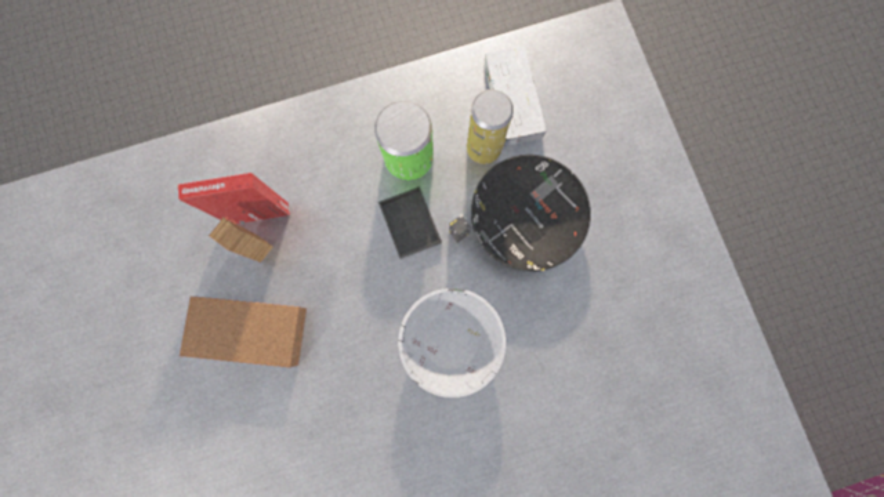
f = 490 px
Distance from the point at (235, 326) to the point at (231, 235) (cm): 13.1
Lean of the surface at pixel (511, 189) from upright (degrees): 64
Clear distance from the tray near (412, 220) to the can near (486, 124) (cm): 8.7
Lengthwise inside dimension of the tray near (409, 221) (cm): 8.0
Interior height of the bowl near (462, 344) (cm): 6.4
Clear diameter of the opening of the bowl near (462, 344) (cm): 12.7
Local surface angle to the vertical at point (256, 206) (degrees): 0
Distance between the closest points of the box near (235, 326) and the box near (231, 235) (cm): 5.7
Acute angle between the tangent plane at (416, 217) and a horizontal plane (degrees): 0
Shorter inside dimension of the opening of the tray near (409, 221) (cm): 5.7
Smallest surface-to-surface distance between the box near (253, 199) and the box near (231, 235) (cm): 2.0
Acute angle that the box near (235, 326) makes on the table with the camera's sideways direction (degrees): 6
